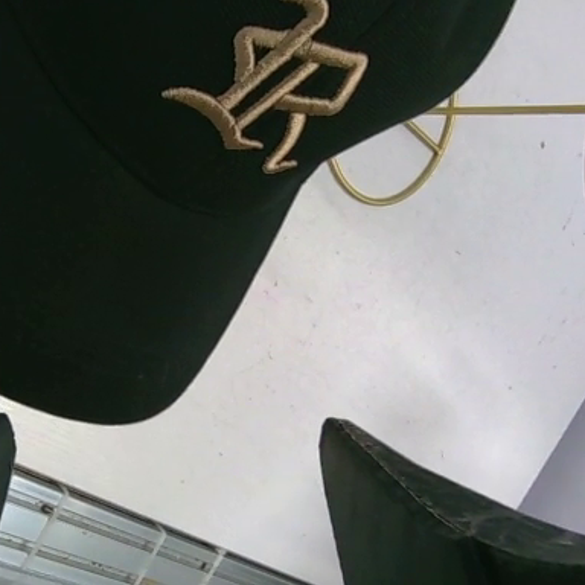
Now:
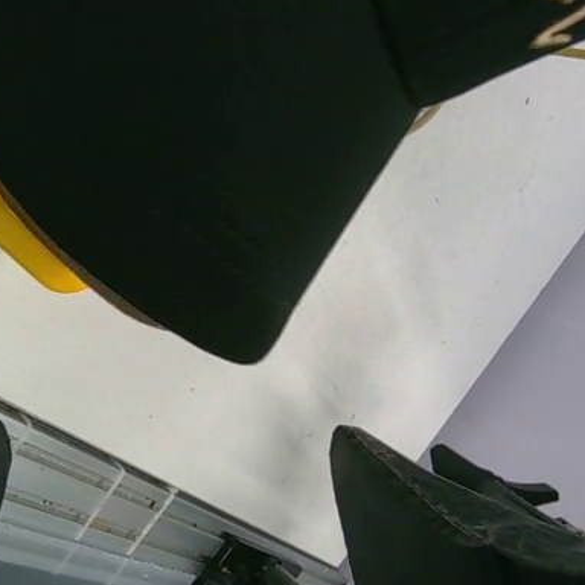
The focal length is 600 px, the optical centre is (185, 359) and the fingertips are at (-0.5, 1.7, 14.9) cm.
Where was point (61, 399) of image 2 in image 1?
[94, 471]
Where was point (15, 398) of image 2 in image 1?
[52, 472]
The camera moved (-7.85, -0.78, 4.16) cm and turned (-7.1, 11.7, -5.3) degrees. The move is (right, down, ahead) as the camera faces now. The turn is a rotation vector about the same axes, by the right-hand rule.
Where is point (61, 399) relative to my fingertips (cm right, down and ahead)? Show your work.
Match in image 1: (94, 471)
Lens distortion: small
Corrected for the turn = (94, 471) rotated by (7.1, -11.7, 5.3) degrees = (-42, 384)
Shift in x = -42 − 61 = -103 px
Pixels from centre = -42 − 185 = -227 px
Depth = (focal length × move right − pixels from centre × move ahead) ÷ shift = (600 × (-7.85) − (-227) × 4.16) ÷ (-103) = (-4710 − (-944.32)) ÷ (-103) = -3765.68 ÷ (-103) = 36.6 cm
Right of the camera = (x − centre x) × depth ÷ focal length = (61 − 185) × 36.6 ÷ 600 = -7.6 cm
Down from the camera = (y − centre y) × depth ÷ focal length = (399 − 359) × 36.6 ÷ 600 = 2.4 cm
From the fingertips = (right, down, depth) − fingertips = (-7.6, 2.4, 36.6) − (-0.5, 1.7, 14.9) = (-7.1, 0.7, 21.7) cm
Would the fingertips close on that exact spot? no
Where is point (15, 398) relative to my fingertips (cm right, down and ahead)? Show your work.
Match in image 1: (52, 472)
Lens distortion: small
Corrected for the turn = (52, 472) rotated by (7.1, -11.7, 5.3) degrees = (-89, 382)
Shift in x = -89 − 15 = -104 px
Pixels from centre = -89 − 185 = -274 px
Depth = (focal length × move right − pixels from centre × move ahead) ÷ shift = (600 × (-7.85) − (-274) × 4.16) ÷ (-104) = (-4710 − (-1139.84)) ÷ (-104) = -3570.16 ÷ (-104) = 34.3 cm
Right of the camera = (x − centre x) × depth ÷ focal length = (15 − 185) × 34.3 ÷ 600 = -9.7 cm
Down from the camera = (y − centre y) × depth ÷ focal length = (398 − 359) × 34.3 ÷ 600 = 2.2 cm
From the fingertips = (right, down, depth) − fingertips = (-9.7, 2.2, 34.3) − (-0.5, 1.7, 14.9) = (-9.2, 0.5, 19.4) cm
Would the fingertips close on that exact spot? no
